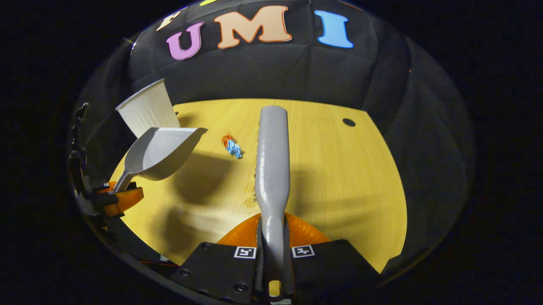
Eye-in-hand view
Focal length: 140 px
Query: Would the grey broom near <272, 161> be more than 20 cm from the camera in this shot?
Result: no
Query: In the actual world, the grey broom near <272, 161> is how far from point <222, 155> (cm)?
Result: ~30.8 cm
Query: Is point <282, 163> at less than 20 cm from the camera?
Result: yes
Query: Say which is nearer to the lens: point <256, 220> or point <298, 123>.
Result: Pretty sure it's point <256, 220>.
